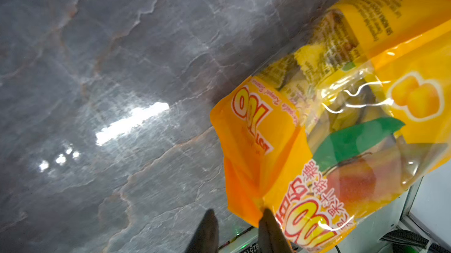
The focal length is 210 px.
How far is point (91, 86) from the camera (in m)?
0.102
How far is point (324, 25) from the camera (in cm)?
10.7
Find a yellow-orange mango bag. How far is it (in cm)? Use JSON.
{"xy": [346, 119], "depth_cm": 10.8}
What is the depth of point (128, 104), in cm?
11.3
